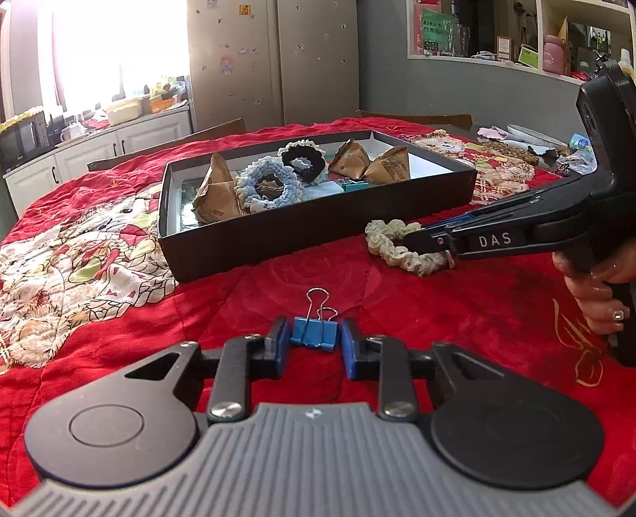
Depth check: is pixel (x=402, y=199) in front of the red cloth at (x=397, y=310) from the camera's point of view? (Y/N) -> N.
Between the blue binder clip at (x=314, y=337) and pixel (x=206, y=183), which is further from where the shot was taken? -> Pixel (x=206, y=183).
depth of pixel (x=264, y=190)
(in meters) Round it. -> 0.28 m.
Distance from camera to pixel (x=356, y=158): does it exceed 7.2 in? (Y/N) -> Y.
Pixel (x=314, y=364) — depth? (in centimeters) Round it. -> 15 cm.
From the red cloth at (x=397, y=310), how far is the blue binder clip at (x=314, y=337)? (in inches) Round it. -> 2 in.
